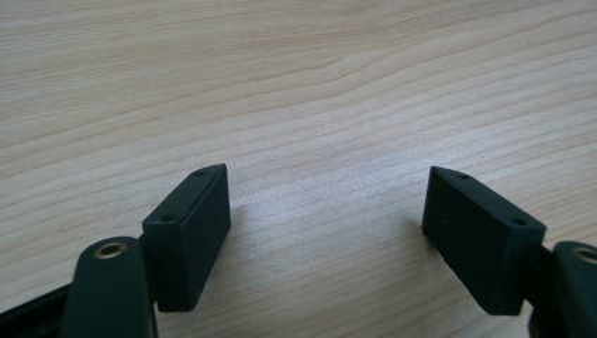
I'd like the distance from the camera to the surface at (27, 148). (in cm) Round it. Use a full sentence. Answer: From where the picture was taken, the surface at (27, 148) is about 12 centimetres away.
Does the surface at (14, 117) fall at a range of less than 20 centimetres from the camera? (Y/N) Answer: Y
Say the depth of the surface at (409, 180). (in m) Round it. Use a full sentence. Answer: The distance from the camera to the surface at (409, 180) is 0.12 metres.
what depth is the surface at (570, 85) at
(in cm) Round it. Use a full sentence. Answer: The surface at (570, 85) sits 14 centimetres from the camera.
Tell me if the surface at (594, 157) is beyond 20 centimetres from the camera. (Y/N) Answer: N
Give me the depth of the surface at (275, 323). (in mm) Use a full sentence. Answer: The camera is separated from the surface at (275, 323) by 95 millimetres.
